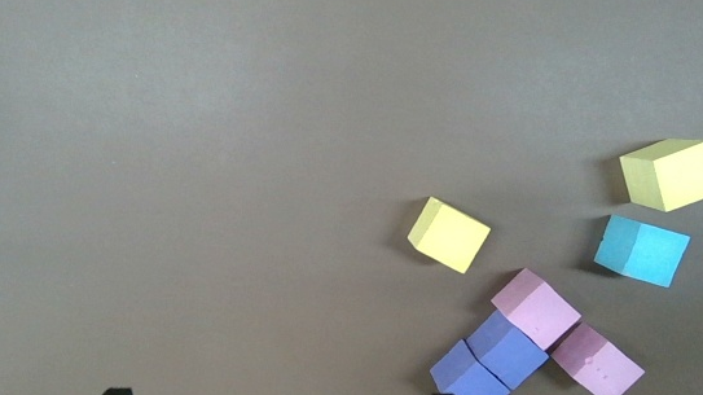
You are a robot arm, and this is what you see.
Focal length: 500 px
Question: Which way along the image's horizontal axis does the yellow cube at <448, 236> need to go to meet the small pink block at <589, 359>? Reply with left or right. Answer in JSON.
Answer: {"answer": "right"}

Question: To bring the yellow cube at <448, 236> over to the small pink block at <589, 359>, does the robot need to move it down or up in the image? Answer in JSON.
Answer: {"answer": "down"}

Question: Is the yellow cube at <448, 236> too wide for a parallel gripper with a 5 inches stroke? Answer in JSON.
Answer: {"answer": false}

